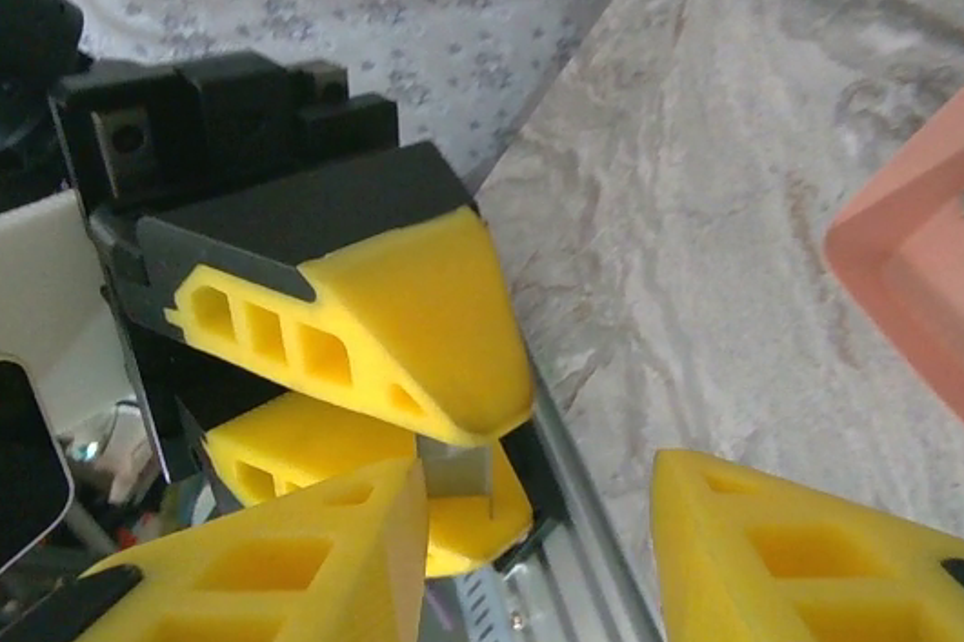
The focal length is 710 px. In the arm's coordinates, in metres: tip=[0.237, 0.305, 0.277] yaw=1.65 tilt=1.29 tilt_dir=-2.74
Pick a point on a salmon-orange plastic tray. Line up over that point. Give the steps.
Salmon-orange plastic tray: pixel (912, 273)
Going straight down, the gripper lands: below the image
Error right in the image ≈ -0.015 m
Error up in the image ≈ 0.161 m
Image right, in the arm's axes = (cos(yaw), sin(yaw)) = (cos(1.65), sin(1.65)) = (-0.079, 0.997)
Image up, in the arm's axes = (-sin(yaw), cos(yaw)) = (-0.997, -0.079)
Move = error right × image right + error up × image up = -0.015 × (-0.079, 0.997) + 0.161 × (-0.997, -0.079) = (-0.159, -0.028) m
New position = tip + move = (0.237, 0.305) + (-0.159, -0.028) = (0.078, 0.277) m
Distance to move = √((-0.159)² + (-0.028)²) = 0.161 m
Lined up before the move (within 0.02 m)? 0.161 ≥ 0.02, so no
